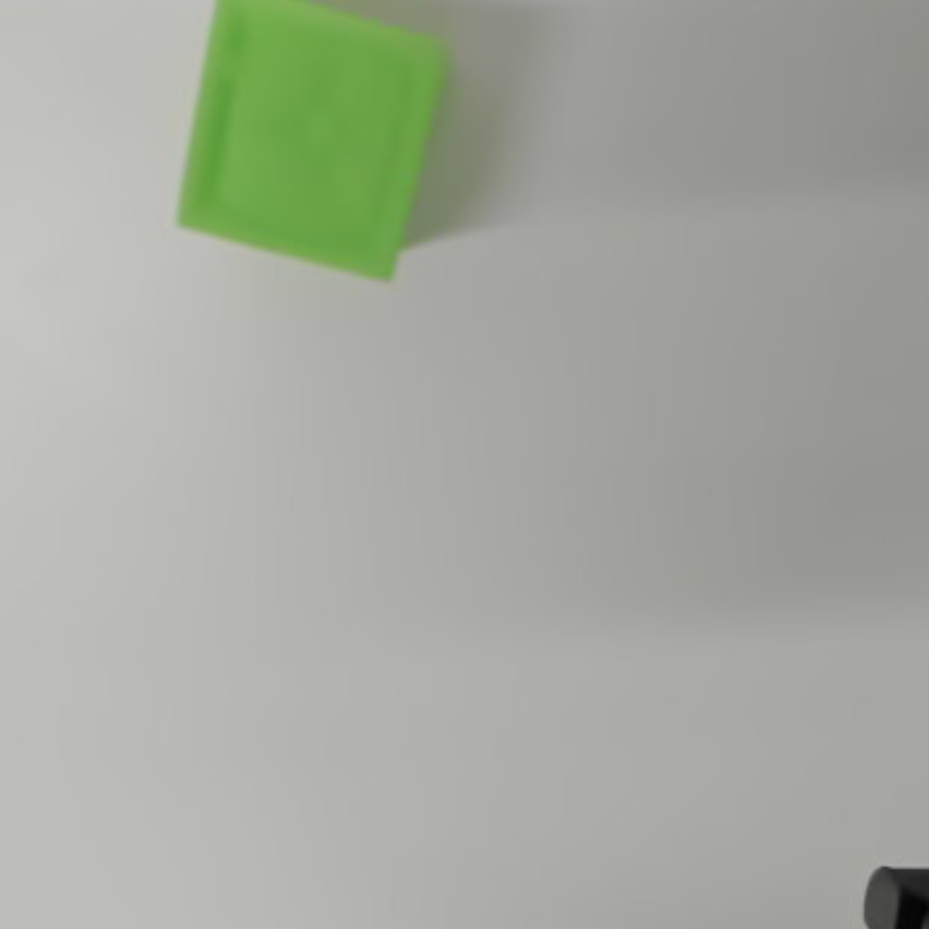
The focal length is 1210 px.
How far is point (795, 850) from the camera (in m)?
0.41
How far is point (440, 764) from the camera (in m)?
0.40
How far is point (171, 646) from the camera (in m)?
0.38
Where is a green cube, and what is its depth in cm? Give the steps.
Location: (320, 99)
Edges: (201, 102), (424, 160)
Span in pixels = sqrt((424 - 201)**2 + (160 - 102)**2) = 230 px
True span ~ 5.2 cm
Depth = focal length * true span / span in pixels = 1210 * 5.2 / 230 = 27.4 cm
